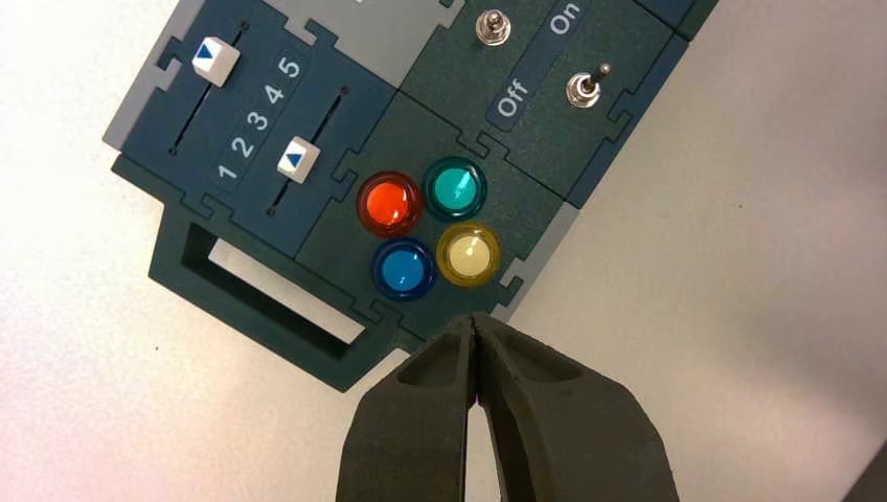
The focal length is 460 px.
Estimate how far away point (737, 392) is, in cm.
33.8
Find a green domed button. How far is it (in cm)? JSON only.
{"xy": [456, 188], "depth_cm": 21.9}
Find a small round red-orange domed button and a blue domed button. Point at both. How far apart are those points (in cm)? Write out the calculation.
Small round red-orange domed button: at (387, 204), depth ≈ 22.0 cm
Blue domed button: at (403, 270), depth ≈ 22.4 cm
Gap across the image ≈ 3.3 cm
Depth gap = 22.4 − 22.0 = 0.4 cm
Distance = √(gap across the image² + depth gap²) = √(3.3² + 0.4²) = 3.3 cm
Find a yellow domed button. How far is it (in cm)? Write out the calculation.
Pixel: (469, 255)
Edges: (468, 222), (468, 288)
Apparent span = 288 − 222 = 66 px
Physical span ≈ 3.3 cm
Depth = focal length × physical span ÷ apparent span = 460 × 3.3 ÷ 66 = 23.0 cm
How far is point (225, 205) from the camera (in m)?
0.23
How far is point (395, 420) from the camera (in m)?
0.08
